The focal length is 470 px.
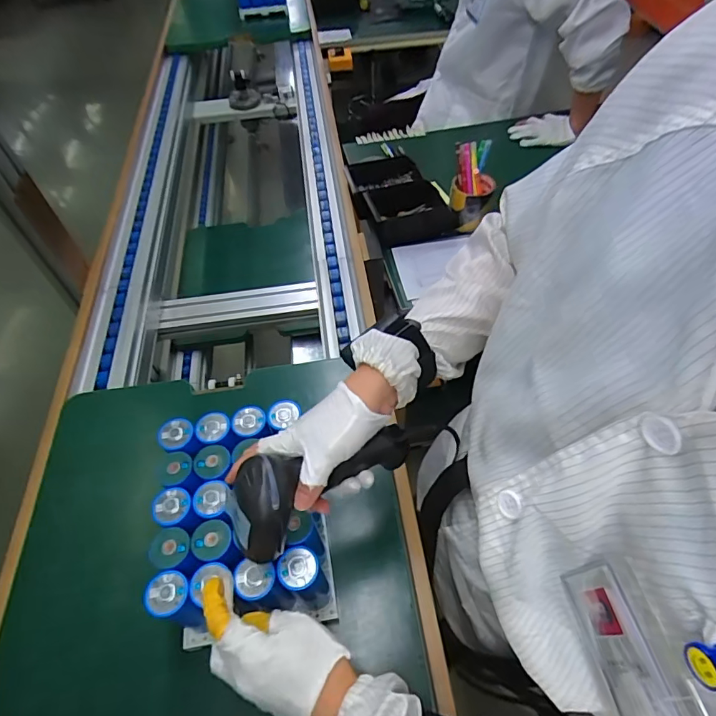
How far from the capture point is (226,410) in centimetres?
69.7

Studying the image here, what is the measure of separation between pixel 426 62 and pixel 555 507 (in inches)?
58.73

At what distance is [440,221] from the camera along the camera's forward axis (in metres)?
0.844

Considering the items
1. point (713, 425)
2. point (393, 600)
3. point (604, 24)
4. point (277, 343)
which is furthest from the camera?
point (277, 343)

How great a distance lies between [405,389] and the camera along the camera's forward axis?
414 millimetres

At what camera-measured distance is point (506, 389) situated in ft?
1.204

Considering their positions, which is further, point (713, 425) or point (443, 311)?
point (443, 311)

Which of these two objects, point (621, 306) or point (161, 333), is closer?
point (621, 306)

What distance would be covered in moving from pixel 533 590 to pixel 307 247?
98.1 cm

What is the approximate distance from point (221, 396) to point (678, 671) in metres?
0.598

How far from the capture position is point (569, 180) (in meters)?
0.309

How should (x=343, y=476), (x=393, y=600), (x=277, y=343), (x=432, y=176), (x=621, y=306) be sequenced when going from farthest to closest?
1. (x=277, y=343)
2. (x=432, y=176)
3. (x=393, y=600)
4. (x=343, y=476)
5. (x=621, y=306)

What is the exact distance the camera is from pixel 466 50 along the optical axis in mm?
888

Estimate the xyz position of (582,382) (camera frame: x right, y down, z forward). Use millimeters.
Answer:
(129, 14, 271)

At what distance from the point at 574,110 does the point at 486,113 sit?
0.556ft

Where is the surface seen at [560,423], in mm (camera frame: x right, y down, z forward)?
(121, 39, 283)

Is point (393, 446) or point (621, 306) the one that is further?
point (393, 446)

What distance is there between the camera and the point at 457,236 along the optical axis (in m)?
0.858

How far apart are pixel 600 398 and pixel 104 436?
0.644 m

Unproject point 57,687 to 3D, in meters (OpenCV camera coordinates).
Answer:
(-0.330, 0.362, 0.519)

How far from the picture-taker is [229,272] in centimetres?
112.6

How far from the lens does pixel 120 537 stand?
1.997 ft

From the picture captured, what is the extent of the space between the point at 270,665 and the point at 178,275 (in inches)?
35.62
